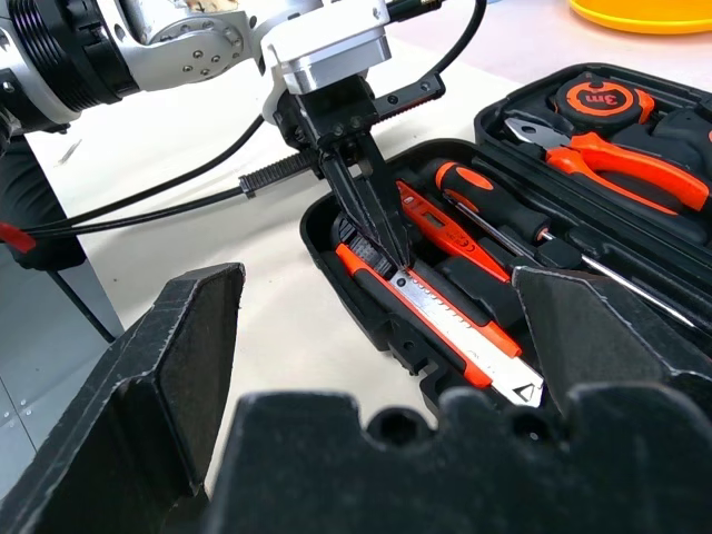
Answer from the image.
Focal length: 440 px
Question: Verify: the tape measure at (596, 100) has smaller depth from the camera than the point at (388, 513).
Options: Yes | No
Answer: No

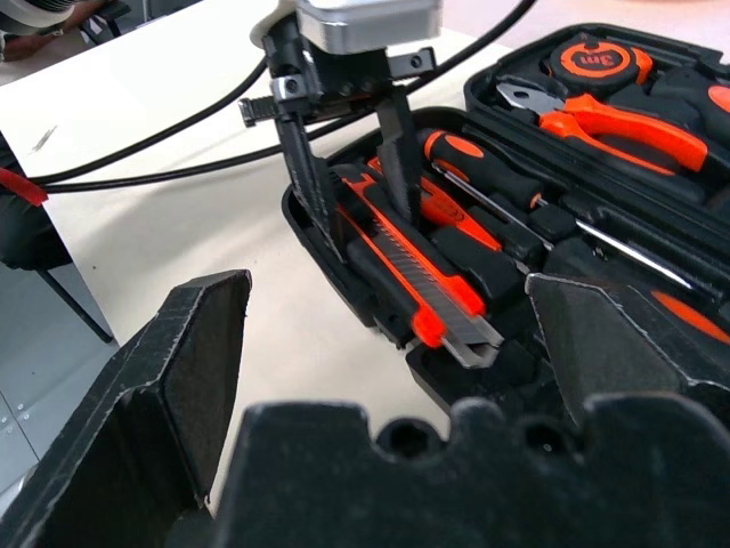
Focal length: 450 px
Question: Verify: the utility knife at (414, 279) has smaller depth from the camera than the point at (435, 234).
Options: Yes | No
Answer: Yes

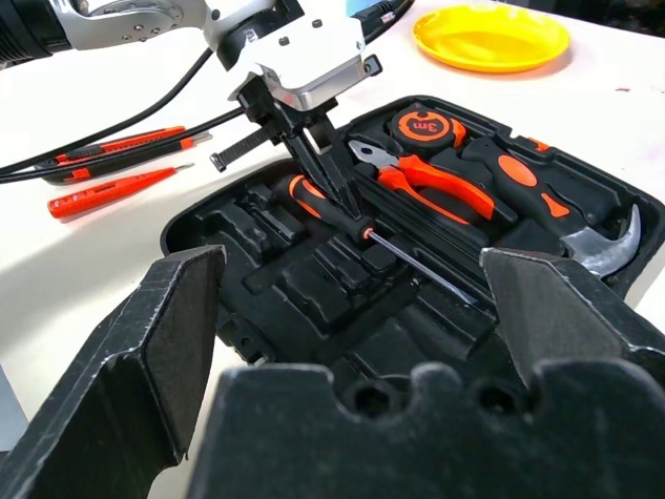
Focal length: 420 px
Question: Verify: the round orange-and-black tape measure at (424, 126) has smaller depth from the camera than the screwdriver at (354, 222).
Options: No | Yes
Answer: No

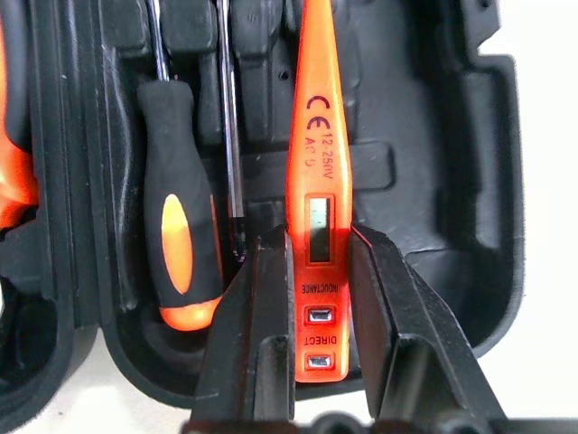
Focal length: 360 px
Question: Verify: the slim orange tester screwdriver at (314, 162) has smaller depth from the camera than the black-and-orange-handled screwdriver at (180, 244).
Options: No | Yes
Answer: Yes

